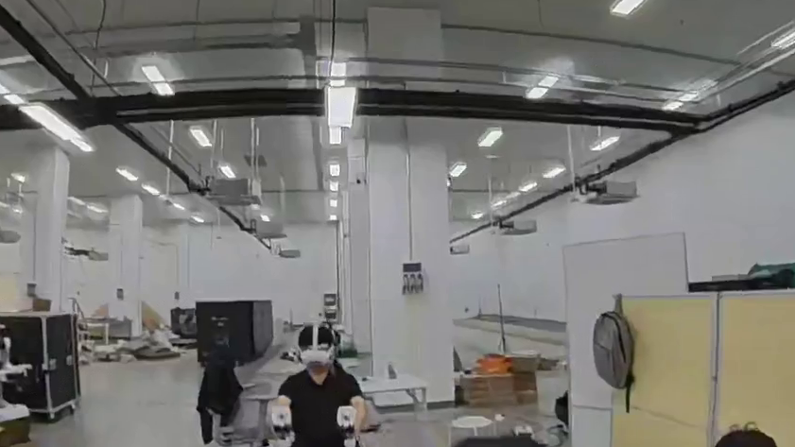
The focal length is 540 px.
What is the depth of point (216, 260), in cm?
705.3
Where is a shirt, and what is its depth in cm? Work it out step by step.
Location: (310, 398)
Edges: (292, 417), (361, 392)
Apparent size = sqrt((361 - 292)**2 + (417 - 392)**2) = 73 px
Actual size ~ 42.4 cm
Depth = focal length * actual size / apparent size = 540 * 42.4 / 73 = 313.6 cm
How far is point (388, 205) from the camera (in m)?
6.355
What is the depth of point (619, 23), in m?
6.925
